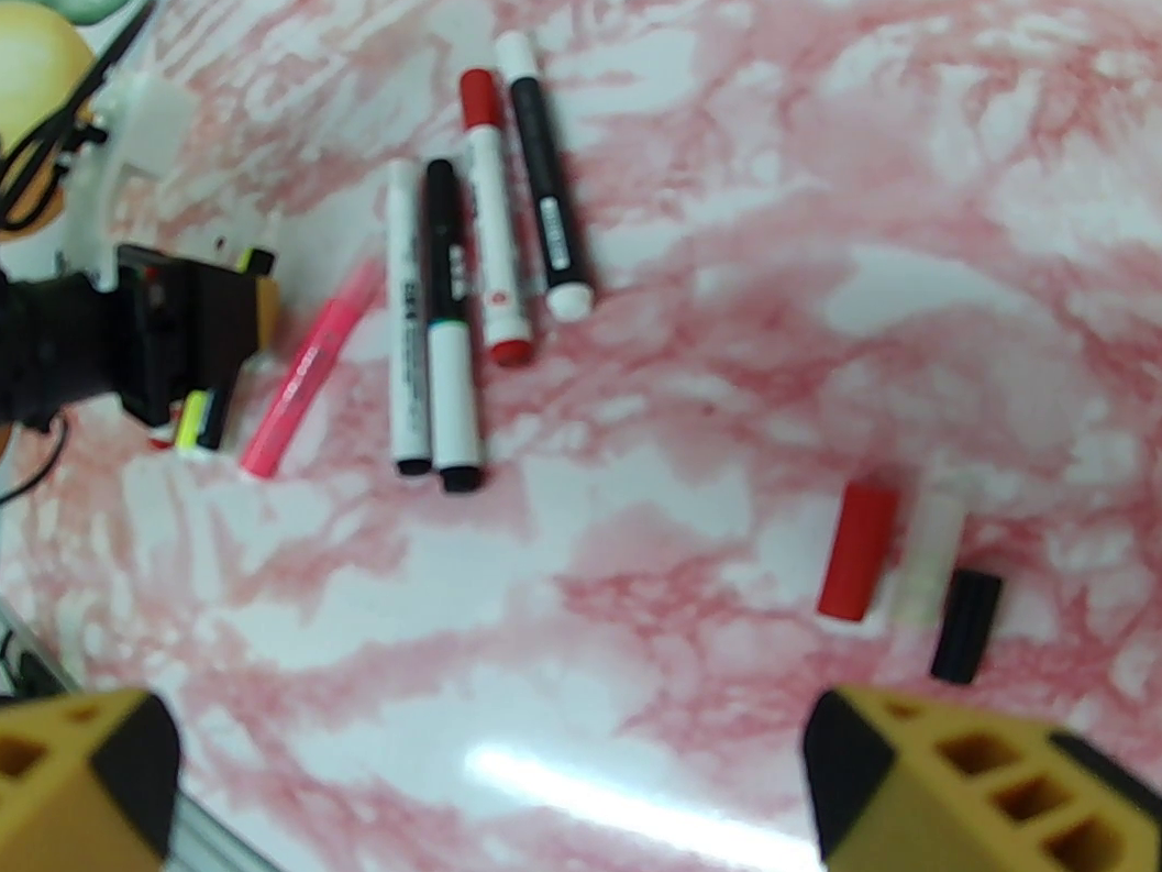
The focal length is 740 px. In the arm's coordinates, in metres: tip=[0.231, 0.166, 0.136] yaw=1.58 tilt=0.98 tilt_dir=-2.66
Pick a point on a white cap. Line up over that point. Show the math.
White cap: at (930, 556)
Going straight down, the gripper lands at: (760, 683)
Gap right in the picture: about 0.054 m
Gap up in the picture: about 0.030 m
Picture right, in the arm's axes = (cos(yaw), sin(yaw)) = (cos(1.58), sin(1.58)) = (-0.009, 1.000)
Picture up, in the arm's axes = (-sin(yaw), cos(yaw)) = (-1.000, -0.009)
Move = gap right * picture right + gap up * picture up = 0.054 * (-0.009, 1.000) + 0.030 * (-1.000, -0.009) = (-0.030, 0.054) m
Goal = tip + move = (0.231, 0.166) + (-0.030, 0.054) = (0.201, 0.220) m
Distance to move = sqrt((-0.030)^2 + 0.054^2) = 0.062 m
Already lined up (within 0.02 m)? 0.062 >= 0.02, so no
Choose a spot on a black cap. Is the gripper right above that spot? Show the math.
Black cap: at (967, 624)
Going straight down, the gripper lands at: (760, 683)
Gap right in the picture: about 0.064 m
Gap up in the picture: about 0.009 m
Picture right, in the arm's axes = (cos(yaw), sin(yaw)) = (cos(1.58), sin(1.58)) = (-0.009, 1.000)
Picture up, in the arm's axes = (-sin(yaw), cos(yaw)) = (-1.000, -0.009)
Move = gap right * picture right + gap up * picture up = 0.064 * (-0.009, 1.000) + 0.009 * (-1.000, -0.009) = (-0.010, 0.064) m
Goal = tip + move = (0.231, 0.166) + (-0.010, 0.064) = (0.221, 0.230) m
Distance to move = sqrt((-0.010)^2 + 0.064^2) = 0.065 m
Lined up (within 0.02 m)? 0.065 >= 0.02, so no
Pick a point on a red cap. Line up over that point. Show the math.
Red cap: at (856, 550)
Going straight down, the gripper lands at: (760, 683)
Gap right in the picture: about 0.033 m
Gap up in the picture: about 0.035 m
Picture right, in the arm's axes = (cos(yaw), sin(yaw)) = (cos(1.58), sin(1.58)) = (-0.009, 1.000)
Picture up, in the arm's axes = (-sin(yaw), cos(yaw)) = (-1.000, -0.009)
Move = gap right * picture right + gap up * picture up = 0.033 * (-0.009, 1.000) + 0.035 * (-1.000, -0.009) = (-0.035, 0.033) m
Goal = tip + move = (0.231, 0.166) + (-0.035, 0.033) = (0.196, 0.199) m
Distance to move = sqrt((-0.035)^2 + 0.033^2) = 0.048 m
Already lined up (within 0.02 m)? 0.048 >= 0.02, so no
